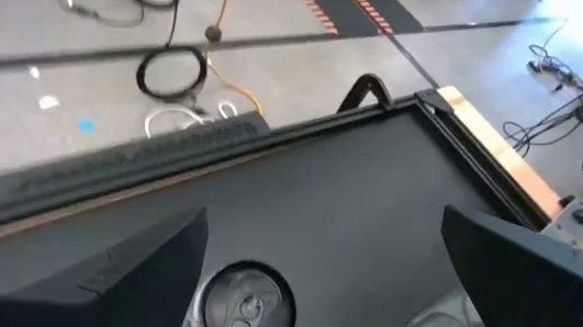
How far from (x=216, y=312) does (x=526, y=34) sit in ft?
15.103

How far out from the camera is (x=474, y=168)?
58.5 centimetres

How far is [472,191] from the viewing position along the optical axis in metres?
0.567

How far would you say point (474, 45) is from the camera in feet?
10.304

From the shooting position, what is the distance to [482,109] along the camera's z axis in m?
2.517

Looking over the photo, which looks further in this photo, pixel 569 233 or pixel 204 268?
pixel 569 233

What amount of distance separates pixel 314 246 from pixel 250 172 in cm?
11.7

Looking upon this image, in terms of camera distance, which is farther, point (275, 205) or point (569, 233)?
point (569, 233)

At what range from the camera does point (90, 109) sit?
1.436 meters

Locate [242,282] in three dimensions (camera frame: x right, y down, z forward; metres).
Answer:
(-0.028, 0.066, 0.198)

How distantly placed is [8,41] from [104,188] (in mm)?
1637

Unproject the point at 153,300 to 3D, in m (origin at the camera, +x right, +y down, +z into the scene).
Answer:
(-0.030, 0.030, 0.078)

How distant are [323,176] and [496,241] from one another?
15.62 inches

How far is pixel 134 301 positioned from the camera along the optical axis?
0.070 m

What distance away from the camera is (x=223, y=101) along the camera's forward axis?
1.703 metres

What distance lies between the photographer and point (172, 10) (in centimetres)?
199.1

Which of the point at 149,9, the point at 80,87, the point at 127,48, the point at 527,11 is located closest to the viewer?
the point at 80,87

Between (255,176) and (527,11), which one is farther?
(527,11)

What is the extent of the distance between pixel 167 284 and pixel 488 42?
3.893 meters

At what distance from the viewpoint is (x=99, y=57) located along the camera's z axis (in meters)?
1.611

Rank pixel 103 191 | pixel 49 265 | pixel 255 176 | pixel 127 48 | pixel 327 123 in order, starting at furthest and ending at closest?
pixel 127 48 > pixel 327 123 > pixel 255 176 > pixel 103 191 > pixel 49 265

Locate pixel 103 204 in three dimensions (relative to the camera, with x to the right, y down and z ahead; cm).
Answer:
(-18.7, 4.1, 35.4)

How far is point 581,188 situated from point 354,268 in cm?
263.1
